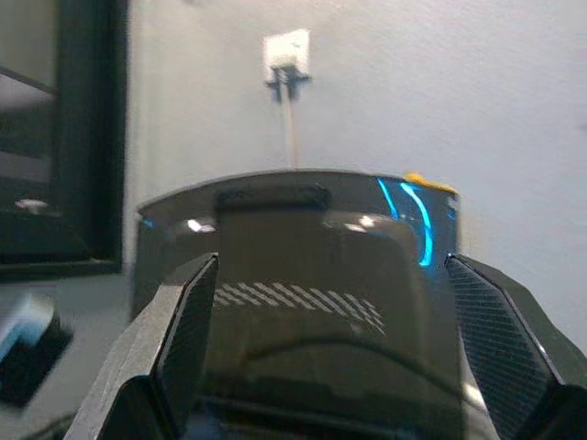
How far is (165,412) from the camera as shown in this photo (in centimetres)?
7.1

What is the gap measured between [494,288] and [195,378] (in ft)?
0.24

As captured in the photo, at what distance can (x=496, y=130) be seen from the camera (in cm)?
54.4

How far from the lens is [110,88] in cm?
85.4

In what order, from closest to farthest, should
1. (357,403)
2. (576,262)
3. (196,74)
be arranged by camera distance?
(357,403) < (576,262) < (196,74)

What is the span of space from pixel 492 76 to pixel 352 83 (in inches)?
8.45

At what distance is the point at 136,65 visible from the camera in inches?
35.11

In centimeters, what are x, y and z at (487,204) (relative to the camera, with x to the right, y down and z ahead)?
(28.1, -1.5, 53.6)

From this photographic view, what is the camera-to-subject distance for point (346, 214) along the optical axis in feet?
1.34

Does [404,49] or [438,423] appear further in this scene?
[404,49]

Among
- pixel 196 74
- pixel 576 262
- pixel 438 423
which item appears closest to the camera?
pixel 438 423

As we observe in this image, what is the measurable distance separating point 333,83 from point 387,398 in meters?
0.50

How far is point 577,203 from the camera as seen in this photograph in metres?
0.49

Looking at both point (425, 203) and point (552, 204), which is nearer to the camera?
point (425, 203)

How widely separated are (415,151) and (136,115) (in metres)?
0.65

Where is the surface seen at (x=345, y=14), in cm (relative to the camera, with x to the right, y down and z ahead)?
(9.3, -36.0, 66.1)

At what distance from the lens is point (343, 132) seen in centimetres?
63.7

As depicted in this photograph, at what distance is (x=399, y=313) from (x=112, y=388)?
34.9 cm

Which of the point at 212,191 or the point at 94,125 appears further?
the point at 94,125

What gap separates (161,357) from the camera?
7.1cm

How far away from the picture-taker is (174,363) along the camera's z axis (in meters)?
0.07

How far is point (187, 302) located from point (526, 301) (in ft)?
0.25

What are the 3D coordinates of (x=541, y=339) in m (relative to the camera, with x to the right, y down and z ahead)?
(0.048, 0.024, 0.072)
